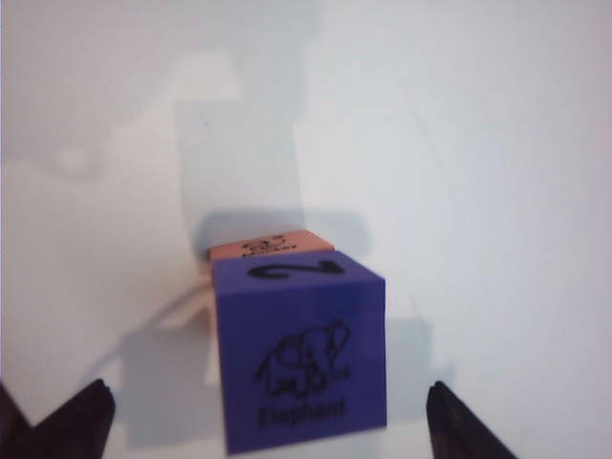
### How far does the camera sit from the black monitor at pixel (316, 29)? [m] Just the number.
Black monitor not visible

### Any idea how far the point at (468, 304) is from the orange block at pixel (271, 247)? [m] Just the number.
0.129

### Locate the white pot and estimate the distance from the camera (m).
Not in this picture

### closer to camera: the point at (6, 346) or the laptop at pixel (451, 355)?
No laptop visible

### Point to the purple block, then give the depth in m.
(301, 350), 0.124 meters

